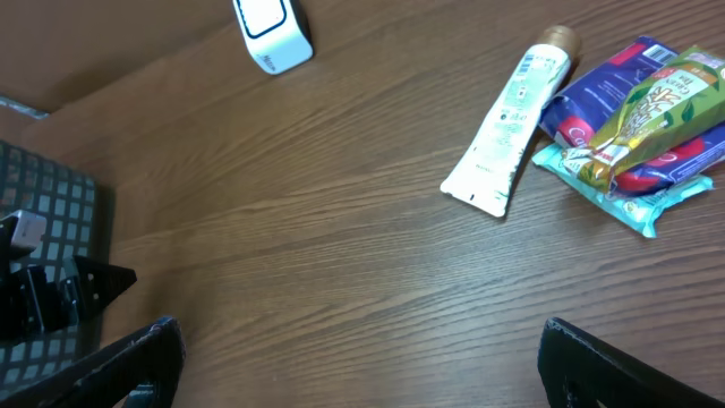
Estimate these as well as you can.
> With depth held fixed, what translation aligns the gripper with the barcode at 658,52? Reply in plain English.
273 mm to the right and 57 mm up to line up with the barcode at 658,52.
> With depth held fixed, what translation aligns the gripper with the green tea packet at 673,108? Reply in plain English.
232 mm to the right and 23 mm up to line up with the green tea packet at 673,108.
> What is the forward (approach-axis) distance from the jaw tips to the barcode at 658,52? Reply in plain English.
Looks like 292 mm.
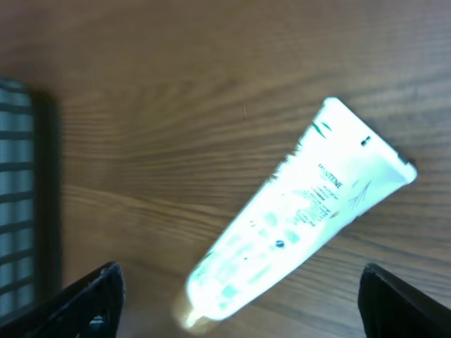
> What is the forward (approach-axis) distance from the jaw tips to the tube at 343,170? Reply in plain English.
Looks like 117 mm.
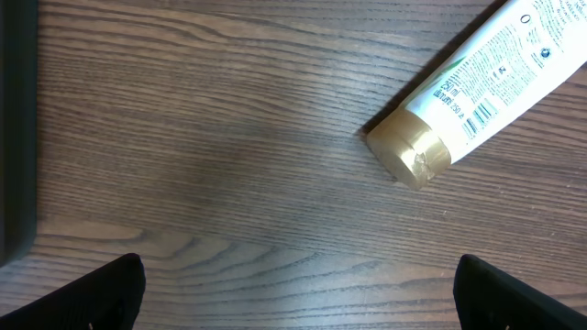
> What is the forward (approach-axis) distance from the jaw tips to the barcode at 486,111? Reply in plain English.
Looks like 97 mm.
